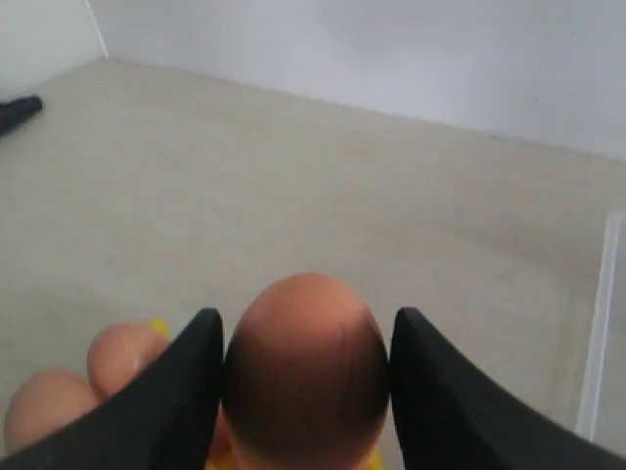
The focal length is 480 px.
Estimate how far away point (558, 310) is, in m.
0.317
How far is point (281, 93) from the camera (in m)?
0.655
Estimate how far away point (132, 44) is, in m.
0.784
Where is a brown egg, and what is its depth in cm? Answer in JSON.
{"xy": [305, 397], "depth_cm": 9.6}
